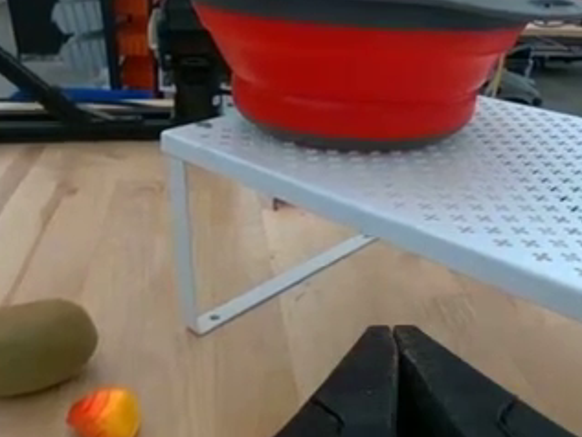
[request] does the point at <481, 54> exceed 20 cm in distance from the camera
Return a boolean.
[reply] True
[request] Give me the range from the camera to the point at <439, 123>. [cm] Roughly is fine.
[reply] 29
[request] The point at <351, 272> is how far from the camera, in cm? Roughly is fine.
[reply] 47
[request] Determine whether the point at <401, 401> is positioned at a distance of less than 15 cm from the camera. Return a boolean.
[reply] True
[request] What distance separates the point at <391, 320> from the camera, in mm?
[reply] 408
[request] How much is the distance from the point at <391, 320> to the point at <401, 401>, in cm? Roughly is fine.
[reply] 33
